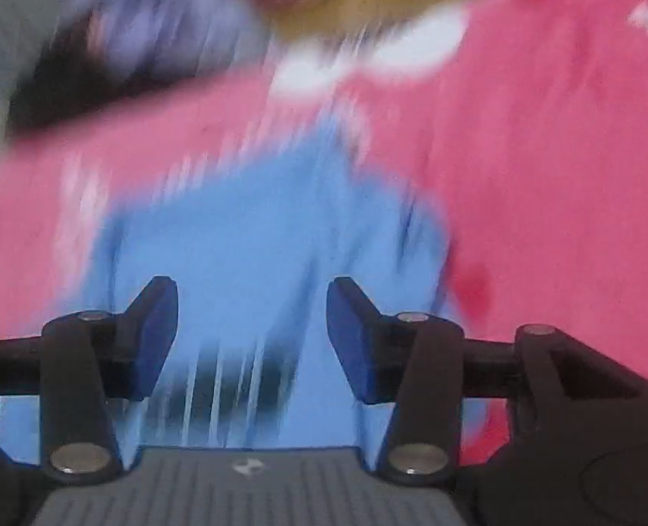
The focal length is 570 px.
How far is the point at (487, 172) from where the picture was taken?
The estimated depth of the point at (487, 172) from the camera is 13.7 in.
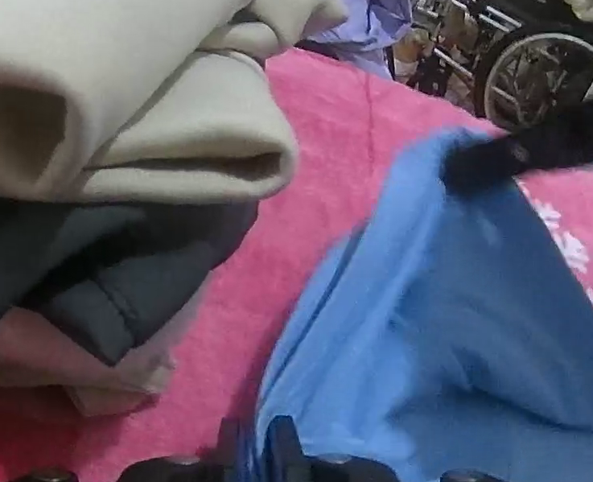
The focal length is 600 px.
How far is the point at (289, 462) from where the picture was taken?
The estimated depth of the point at (289, 462) from the camera is 4.4 in.
